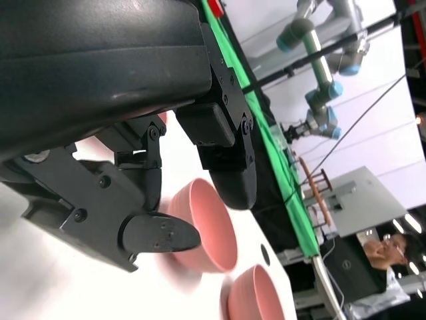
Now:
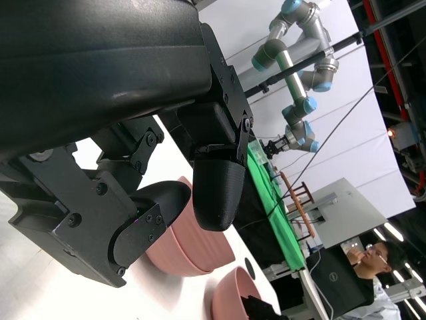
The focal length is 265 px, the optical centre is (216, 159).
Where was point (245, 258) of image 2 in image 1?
[261, 244]
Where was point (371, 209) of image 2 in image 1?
[391, 200]
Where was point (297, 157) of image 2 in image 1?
[318, 143]
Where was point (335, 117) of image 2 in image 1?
[360, 102]
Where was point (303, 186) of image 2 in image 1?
[322, 173]
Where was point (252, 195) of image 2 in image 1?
[270, 181]
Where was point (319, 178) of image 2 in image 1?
[340, 164]
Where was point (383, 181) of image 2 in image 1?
[406, 171]
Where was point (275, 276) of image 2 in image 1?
[288, 261]
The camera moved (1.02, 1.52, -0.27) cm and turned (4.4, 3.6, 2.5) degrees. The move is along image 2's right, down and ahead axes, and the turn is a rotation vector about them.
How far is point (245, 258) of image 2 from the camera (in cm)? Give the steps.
In image 1: (261, 244)
Lens distortion: small
Corrected for the turn = (261, 244) rotated by (-4.4, -3.6, -2.5) degrees = (249, 264)
Parallax in y = 264 - 258 = 6 px, too small to triangulate
Depth by eye ≈ 68.7 cm
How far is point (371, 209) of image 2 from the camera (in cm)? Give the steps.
In image 1: (391, 200)
Lens distortion: small
Corrected for the turn = (391, 200) rotated by (-4.4, -3.6, -2.5) degrees = (372, 212)
Parallax in y = 212 - 209 = 3 px, too small to triangulate
Depth by eye ≈ 151.2 cm
